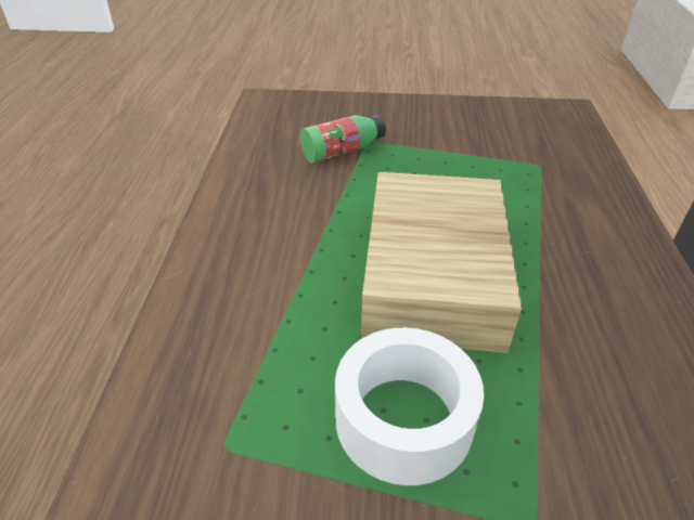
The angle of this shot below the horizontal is 42 degrees.
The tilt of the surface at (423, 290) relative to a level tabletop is 0 degrees.
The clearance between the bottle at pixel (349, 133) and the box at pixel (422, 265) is 120 millimeters.
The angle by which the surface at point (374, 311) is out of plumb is 0 degrees.
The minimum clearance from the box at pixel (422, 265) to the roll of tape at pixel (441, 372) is 23 millimeters.
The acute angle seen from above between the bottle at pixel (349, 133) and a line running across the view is 29 degrees.
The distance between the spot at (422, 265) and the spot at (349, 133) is 286 millimeters.
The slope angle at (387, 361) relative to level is 90 degrees.
